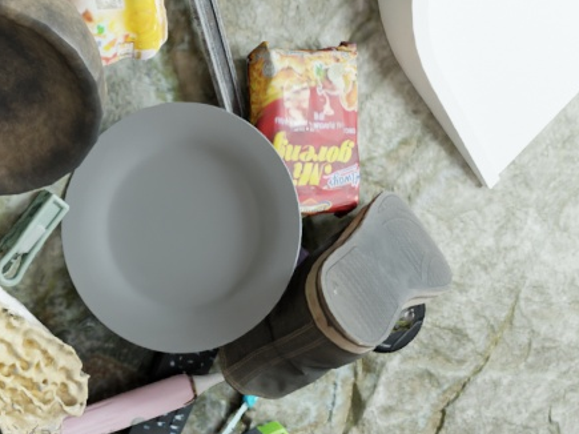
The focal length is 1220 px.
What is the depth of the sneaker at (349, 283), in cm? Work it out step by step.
Edges: (237, 390), (426, 229)
Physical span across the view ≈ 19.1 cm
Span in pixels = √((426 - 237)² + (390 - 229)²) = 248 px
Distance = focal length × physical span / span in pixels = 1220 × 19.1 / 248 = 94.0 cm
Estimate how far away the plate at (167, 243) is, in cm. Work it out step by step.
Edges: (181, 102), (181, 353)
Physical span across the view ≈ 18.0 cm
Span in pixels = 353 - 102 = 251 px
Distance = focal length × physical span / span in pixels = 1220 × 18.0 / 251 = 87.5 cm
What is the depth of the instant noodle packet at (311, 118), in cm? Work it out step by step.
Edges: (302, 49), (306, 214)
Physical span across the view ≈ 12.5 cm
Span in pixels = √((306 - 302)² + (214 - 49)²) = 165 px
Distance = focal length × physical span / span in pixels = 1220 × 12.5 / 165 = 92.4 cm
